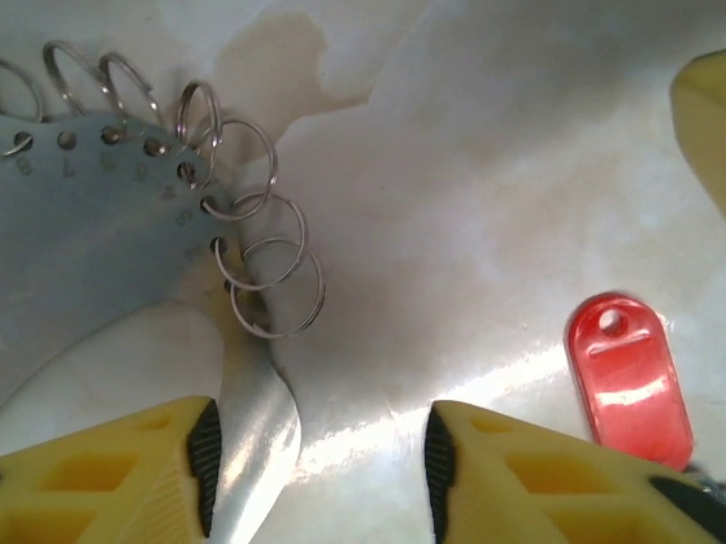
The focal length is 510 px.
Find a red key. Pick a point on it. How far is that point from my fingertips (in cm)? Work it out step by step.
Where the fingertips would meet: pixel (323, 423), depth ≈ 9.4 cm
Red key: pixel (617, 343), depth ≈ 12.4 cm
Ahead = object depth − fingertip depth = 12.4 − 9.4 = 3.0 cm
Right of the fingertips ≈ 7.2 cm
Down from the fingertips ≈ -0.8 cm
Distance = √(ahead² + right² + down²) = √(3.0² + 7.2² + (-0.8)²) = 7.8 cm
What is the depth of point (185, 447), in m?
0.07
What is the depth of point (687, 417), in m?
0.13
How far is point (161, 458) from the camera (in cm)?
6.8
